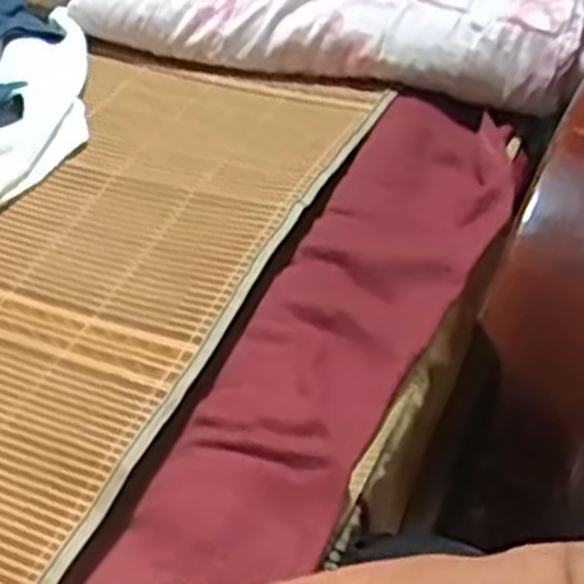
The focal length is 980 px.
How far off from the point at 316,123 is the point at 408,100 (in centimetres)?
7.8

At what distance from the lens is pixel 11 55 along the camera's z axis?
0.823 m

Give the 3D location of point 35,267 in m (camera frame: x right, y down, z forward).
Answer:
(-0.177, -0.017, 0.668)

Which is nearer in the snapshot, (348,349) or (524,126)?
(348,349)

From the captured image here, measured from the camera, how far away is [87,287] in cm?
65.0

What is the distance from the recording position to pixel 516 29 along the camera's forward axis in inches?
30.54

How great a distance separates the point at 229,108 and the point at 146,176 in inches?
4.95

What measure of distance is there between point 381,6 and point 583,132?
254 millimetres

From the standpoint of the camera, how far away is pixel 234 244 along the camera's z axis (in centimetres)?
66.2

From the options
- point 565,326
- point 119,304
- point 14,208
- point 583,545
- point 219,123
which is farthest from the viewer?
point 219,123

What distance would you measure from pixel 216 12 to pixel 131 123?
128mm

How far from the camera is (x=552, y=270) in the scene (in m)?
0.555

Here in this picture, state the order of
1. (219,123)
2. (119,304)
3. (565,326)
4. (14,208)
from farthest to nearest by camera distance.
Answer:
(219,123) > (14,208) > (119,304) > (565,326)

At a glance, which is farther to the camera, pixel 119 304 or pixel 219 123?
pixel 219 123

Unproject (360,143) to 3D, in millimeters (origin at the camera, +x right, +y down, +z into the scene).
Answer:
(51, -113, 751)

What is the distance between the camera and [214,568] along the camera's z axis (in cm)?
53.7

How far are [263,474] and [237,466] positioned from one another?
1.5 centimetres

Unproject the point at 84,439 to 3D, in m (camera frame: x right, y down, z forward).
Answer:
(-0.118, 0.084, 0.556)

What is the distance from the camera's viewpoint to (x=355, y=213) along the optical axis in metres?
0.705

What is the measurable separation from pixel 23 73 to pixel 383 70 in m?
0.298

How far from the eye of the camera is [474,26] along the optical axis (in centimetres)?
78.8

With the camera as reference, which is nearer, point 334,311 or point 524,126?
point 334,311

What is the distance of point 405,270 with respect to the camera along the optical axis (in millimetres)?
676
